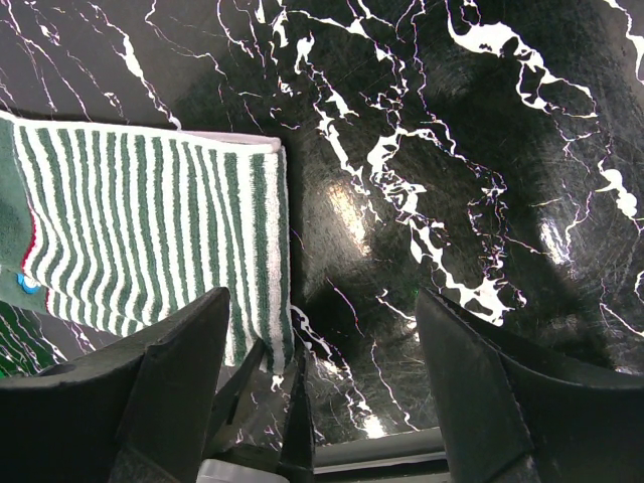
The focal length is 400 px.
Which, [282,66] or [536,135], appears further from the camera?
[282,66]

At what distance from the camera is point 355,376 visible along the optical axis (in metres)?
0.32

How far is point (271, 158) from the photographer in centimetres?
25.2

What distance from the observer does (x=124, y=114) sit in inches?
11.97

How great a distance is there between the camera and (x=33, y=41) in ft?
1.02

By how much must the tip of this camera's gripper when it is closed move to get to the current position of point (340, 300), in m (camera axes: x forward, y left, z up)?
(0.147, -0.013, -0.021)

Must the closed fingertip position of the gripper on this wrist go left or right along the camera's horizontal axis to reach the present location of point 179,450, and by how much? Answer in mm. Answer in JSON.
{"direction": "left", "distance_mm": 36}

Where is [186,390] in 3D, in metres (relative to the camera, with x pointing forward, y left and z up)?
(0.104, 0.037, -0.039)

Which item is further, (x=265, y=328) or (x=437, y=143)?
(x=265, y=328)

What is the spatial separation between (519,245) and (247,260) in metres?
0.18

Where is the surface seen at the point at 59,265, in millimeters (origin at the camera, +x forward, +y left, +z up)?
(360, 246, -18)

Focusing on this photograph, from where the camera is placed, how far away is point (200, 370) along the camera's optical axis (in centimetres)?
11.6

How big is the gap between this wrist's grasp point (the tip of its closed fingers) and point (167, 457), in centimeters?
7.4

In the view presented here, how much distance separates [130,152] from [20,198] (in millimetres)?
151

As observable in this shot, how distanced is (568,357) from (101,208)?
0.34 meters

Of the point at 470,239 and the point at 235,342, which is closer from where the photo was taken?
the point at 470,239

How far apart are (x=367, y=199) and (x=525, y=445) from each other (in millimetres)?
200

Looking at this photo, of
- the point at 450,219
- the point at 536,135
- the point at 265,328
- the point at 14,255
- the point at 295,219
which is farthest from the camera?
the point at 14,255

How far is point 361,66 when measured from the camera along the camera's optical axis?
0.23 metres

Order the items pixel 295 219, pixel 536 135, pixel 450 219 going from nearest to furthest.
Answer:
pixel 536 135, pixel 450 219, pixel 295 219

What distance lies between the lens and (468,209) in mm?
237

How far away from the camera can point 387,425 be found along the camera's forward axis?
1.071 feet

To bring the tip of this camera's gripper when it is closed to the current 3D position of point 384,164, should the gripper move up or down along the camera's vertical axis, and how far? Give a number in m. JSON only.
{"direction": "up", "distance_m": 0.070}

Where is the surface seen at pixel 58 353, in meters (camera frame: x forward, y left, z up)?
(0.475, 0.326, -0.132)

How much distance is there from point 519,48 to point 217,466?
27.6 cm

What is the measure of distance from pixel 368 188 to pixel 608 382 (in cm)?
20.2

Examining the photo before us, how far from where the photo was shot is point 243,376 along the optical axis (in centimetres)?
28.3
